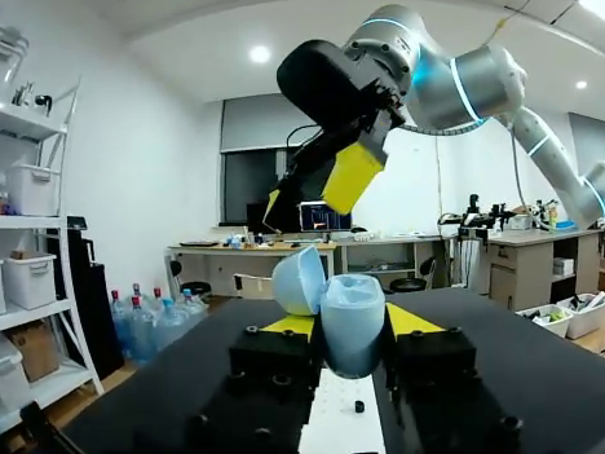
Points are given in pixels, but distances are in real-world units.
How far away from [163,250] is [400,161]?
2705 mm

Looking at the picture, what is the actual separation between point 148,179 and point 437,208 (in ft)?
9.917

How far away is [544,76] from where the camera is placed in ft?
5.729

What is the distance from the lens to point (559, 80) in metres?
1.701

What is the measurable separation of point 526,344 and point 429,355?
404 millimetres

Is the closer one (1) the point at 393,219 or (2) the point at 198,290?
(2) the point at 198,290

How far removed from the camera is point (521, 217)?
205.0cm

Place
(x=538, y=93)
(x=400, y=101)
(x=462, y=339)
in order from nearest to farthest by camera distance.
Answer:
(x=462, y=339) < (x=400, y=101) < (x=538, y=93)

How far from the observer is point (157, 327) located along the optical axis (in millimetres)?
1418

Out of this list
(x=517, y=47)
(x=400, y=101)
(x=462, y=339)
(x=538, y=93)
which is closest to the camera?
(x=462, y=339)

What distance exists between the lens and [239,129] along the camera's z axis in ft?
10.460

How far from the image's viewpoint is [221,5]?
1.429m

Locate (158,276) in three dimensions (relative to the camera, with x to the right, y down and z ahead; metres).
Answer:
(-1.414, 0.491, 2.357)

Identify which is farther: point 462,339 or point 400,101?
point 400,101

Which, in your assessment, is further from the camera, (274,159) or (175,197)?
(274,159)

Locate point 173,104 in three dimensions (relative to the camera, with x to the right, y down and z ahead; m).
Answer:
(-1.458, -1.266, 2.514)

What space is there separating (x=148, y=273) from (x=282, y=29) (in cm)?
237.9

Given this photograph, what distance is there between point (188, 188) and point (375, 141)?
3.141 meters

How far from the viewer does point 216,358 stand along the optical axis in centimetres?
40.2

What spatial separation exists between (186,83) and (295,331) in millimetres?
3171

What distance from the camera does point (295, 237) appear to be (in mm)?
2850

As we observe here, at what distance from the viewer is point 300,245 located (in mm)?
2488

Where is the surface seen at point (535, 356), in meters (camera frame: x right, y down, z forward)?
(0.319, 0.202, 0.250)
